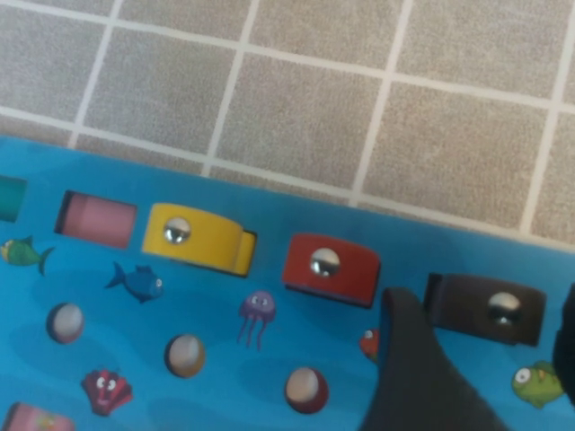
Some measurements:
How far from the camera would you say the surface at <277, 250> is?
about 15.8 cm
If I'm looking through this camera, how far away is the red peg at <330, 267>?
about 12.6 cm
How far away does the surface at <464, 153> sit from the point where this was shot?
about 16.0 cm
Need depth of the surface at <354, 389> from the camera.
about 14.8 cm
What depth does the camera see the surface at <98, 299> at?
about 16.4 cm
